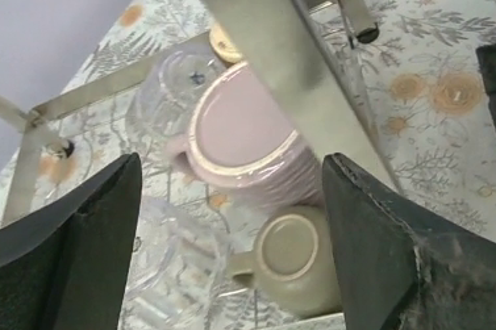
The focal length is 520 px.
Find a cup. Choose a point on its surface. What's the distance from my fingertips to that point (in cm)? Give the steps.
Where the fingertips would meet: pixel (232, 165), depth ≈ 14.9 cm
Cup: pixel (290, 264), depth ≈ 29.6 cm
Ahead = object depth - fingertip depth = 29.6 - 14.9 = 14.7 cm
Right of the fingertips ≈ 3.2 cm
Down from the fingertips ≈ 7.6 cm
Distance = sqrt(ahead^2 + right^2 + down^2) = sqrt(14.7^2 + 3.2^2 + 7.6^2) = 16.9 cm
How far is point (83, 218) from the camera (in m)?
0.10
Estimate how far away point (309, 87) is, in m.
0.15
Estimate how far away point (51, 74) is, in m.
0.74
